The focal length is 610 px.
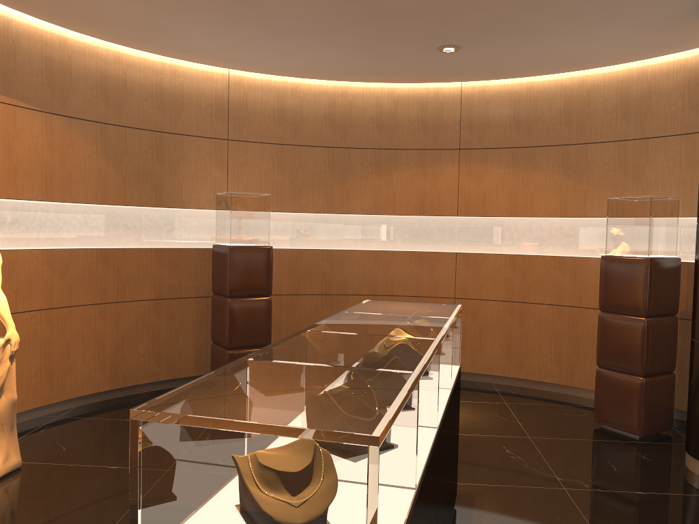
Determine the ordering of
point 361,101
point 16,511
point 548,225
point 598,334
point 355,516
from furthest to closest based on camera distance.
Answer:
point 361,101 > point 548,225 > point 598,334 > point 16,511 > point 355,516

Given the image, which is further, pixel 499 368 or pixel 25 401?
pixel 499 368

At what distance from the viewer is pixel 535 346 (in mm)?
6473

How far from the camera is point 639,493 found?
392 centimetres

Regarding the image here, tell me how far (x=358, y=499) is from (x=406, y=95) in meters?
6.03

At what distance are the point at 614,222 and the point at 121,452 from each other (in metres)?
4.35

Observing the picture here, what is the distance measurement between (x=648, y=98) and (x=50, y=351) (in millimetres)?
5884

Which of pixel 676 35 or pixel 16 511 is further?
pixel 676 35

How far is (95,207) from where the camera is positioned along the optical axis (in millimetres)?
5531

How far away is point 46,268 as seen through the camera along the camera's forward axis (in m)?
5.15

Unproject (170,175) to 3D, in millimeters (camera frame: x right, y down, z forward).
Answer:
(-1798, -873, 6075)

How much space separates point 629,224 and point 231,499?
180 inches

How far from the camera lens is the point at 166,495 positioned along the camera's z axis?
4.62 feet

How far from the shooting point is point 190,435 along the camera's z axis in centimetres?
139

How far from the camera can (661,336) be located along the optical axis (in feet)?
16.3

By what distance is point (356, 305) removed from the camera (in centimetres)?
354

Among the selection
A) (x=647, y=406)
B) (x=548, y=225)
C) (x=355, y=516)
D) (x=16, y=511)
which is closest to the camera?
(x=355, y=516)

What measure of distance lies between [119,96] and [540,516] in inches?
195

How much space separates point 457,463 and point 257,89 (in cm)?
452

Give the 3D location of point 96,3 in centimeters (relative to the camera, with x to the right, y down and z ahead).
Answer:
(-189, -193, 452)

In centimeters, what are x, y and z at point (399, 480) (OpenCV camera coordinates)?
(13, 56, 155)

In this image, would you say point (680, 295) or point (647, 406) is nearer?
point (647, 406)

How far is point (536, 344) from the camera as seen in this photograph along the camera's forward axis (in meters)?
6.47
